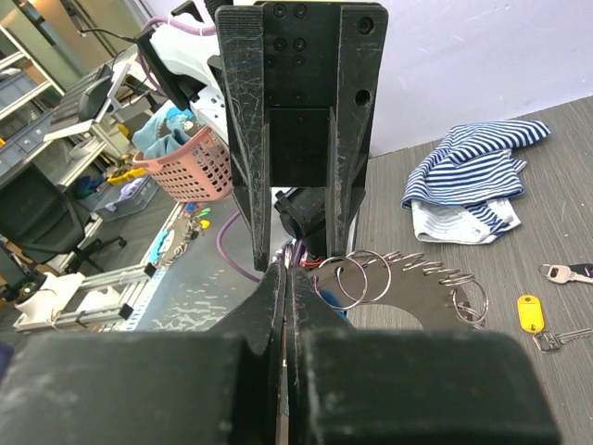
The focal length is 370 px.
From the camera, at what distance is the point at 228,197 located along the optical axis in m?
0.961

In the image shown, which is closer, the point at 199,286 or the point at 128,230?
the point at 199,286

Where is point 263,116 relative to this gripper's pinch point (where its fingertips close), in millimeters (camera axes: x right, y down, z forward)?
(-11, -72, 29)

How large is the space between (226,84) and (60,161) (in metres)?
4.524

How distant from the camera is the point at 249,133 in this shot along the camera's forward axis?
17.3 centimetres

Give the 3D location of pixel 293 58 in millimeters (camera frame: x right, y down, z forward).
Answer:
(1, -83, 180)

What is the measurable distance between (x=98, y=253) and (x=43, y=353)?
3.635m

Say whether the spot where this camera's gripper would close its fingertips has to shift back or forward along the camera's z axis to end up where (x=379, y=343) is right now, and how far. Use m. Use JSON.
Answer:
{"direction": "back", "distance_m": 0.115}

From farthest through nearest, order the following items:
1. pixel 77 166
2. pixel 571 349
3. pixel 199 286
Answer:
pixel 77 166 > pixel 199 286 > pixel 571 349

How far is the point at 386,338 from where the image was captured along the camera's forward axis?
0.034m

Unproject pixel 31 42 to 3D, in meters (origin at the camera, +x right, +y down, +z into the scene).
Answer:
(-2.734, -1.935, 3.782)

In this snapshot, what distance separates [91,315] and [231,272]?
370 mm

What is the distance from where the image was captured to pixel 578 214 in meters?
0.465

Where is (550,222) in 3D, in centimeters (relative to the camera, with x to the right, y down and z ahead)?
(34.3, -0.6, 47.6)

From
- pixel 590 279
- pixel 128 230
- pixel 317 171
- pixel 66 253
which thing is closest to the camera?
pixel 317 171

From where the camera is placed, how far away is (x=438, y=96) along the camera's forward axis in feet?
2.360

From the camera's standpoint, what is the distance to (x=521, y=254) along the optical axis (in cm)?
46.4

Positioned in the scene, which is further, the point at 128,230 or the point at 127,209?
the point at 127,209

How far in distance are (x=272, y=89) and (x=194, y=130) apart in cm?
80.4

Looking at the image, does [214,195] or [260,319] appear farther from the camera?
[214,195]

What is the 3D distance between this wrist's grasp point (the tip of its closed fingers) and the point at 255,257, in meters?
0.022

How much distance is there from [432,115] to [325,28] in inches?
25.72

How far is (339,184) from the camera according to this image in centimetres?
16.9

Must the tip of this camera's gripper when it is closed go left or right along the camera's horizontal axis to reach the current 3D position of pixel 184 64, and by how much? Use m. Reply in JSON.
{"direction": "left", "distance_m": 0.127}

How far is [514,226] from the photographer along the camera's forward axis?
49.5cm

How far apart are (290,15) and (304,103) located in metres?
0.042

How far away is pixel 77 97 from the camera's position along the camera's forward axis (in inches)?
30.01
